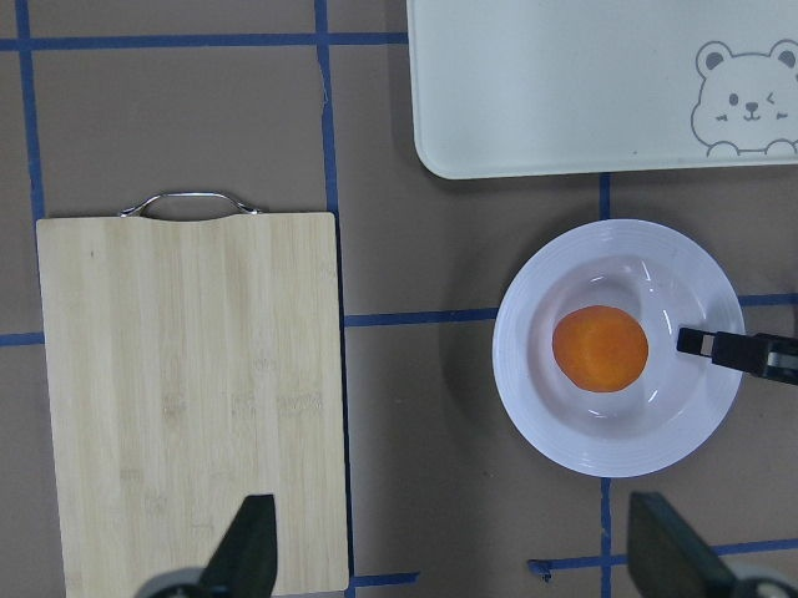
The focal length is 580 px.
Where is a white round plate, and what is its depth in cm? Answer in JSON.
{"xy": [639, 267], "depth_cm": 50.5}
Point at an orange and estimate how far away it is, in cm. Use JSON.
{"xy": [600, 343], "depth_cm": 47.5}
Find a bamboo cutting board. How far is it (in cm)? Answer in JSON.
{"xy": [192, 333], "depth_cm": 48.9}
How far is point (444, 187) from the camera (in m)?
0.505
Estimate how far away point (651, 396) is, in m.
0.529
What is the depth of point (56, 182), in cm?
47.9
